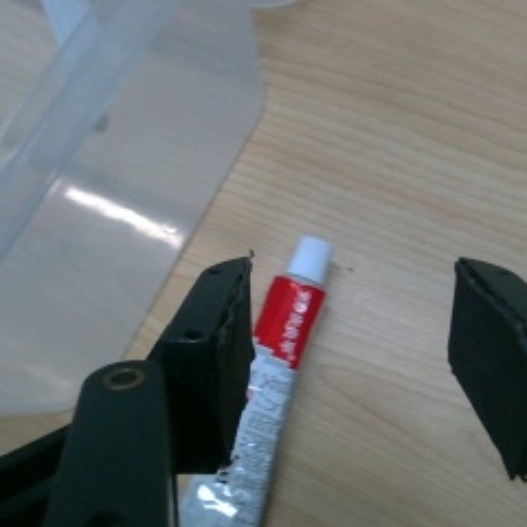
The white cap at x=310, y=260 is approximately 0.013 meters in width.
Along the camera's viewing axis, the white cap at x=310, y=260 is 0.179 meters out.
